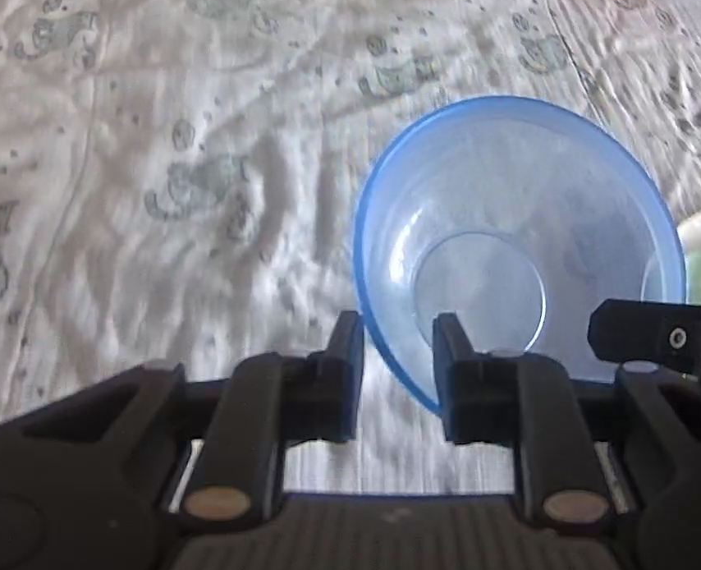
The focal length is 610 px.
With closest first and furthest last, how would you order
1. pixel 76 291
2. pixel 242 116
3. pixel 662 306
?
1. pixel 662 306
2. pixel 76 291
3. pixel 242 116

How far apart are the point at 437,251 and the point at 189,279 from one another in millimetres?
106

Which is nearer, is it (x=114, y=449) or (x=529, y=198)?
(x=114, y=449)

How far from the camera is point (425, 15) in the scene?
0.326 meters

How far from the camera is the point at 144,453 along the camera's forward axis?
7.7 cm

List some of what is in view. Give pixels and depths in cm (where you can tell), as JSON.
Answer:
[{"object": "cat-print cloth", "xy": [142, 112], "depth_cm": 26.6}, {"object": "clear blue bowl", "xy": [515, 241]}]

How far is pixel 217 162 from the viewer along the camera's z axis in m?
0.261

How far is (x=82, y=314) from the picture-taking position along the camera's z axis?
0.731 ft

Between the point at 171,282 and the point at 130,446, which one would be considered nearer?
the point at 130,446

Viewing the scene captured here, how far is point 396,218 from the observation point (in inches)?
6.55

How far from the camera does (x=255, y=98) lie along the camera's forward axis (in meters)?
0.280

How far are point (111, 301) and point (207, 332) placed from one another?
4.1cm

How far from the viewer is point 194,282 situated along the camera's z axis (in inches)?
9.27

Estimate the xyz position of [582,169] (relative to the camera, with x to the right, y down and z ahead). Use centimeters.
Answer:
(7.0, -3.4, 17.3)

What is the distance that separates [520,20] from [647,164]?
0.120 m

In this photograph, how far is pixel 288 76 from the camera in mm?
288

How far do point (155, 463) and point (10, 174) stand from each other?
219 millimetres

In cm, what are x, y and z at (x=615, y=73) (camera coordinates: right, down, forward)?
(16.3, -12.6, 33.3)
